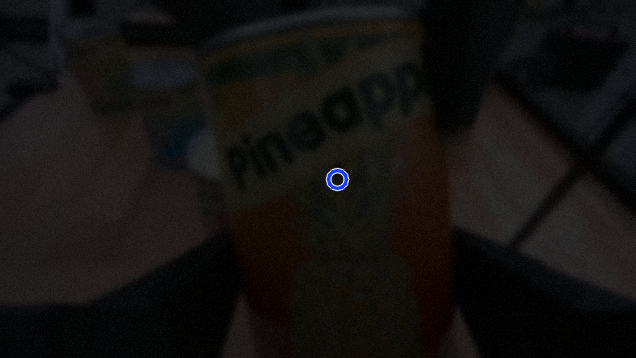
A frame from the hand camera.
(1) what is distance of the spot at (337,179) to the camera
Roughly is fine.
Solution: 3 in.
